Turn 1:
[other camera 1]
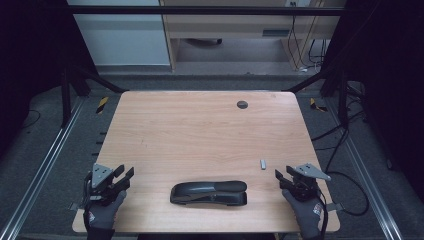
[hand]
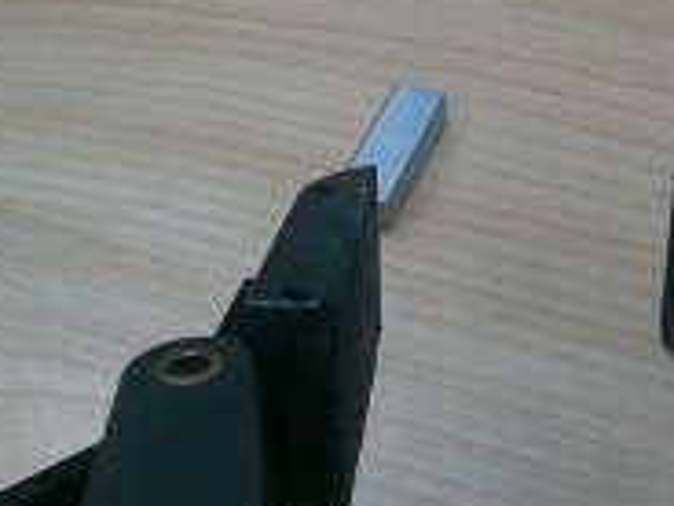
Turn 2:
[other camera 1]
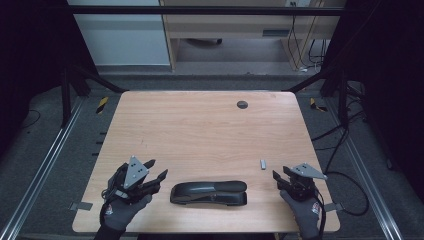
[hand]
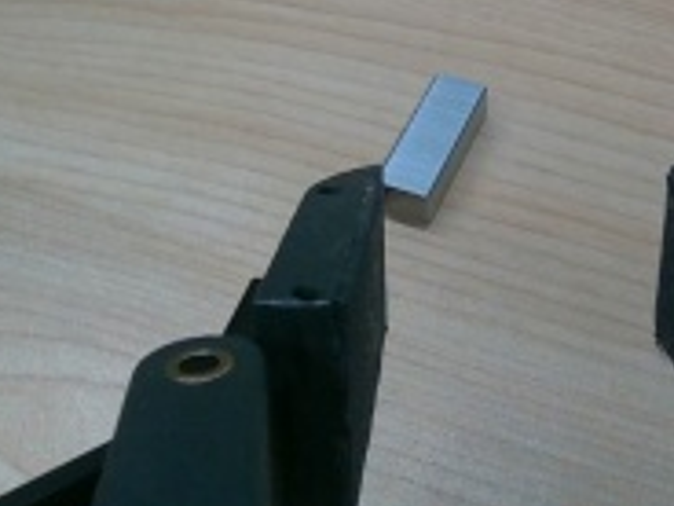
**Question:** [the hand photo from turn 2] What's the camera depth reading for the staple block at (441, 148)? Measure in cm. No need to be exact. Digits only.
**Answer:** 17

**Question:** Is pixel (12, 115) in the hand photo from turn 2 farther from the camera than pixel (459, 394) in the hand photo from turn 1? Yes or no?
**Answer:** yes

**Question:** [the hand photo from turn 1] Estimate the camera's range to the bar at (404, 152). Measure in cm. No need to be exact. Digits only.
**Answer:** 17

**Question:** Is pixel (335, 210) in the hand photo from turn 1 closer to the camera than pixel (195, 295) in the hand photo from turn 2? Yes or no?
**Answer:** yes

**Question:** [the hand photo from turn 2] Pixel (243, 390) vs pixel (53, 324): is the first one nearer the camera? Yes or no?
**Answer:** yes

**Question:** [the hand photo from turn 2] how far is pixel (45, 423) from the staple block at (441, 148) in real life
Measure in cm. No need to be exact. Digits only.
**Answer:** 9

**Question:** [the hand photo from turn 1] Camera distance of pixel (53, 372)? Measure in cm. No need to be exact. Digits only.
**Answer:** 17

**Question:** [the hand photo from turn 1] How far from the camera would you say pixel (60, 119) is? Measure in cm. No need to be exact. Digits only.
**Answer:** 21

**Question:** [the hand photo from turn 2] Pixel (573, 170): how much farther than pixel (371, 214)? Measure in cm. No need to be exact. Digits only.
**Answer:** 8

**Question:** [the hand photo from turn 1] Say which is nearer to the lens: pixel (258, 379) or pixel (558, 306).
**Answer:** pixel (258, 379)

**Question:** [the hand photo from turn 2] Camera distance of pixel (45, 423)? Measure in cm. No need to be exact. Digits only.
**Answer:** 16

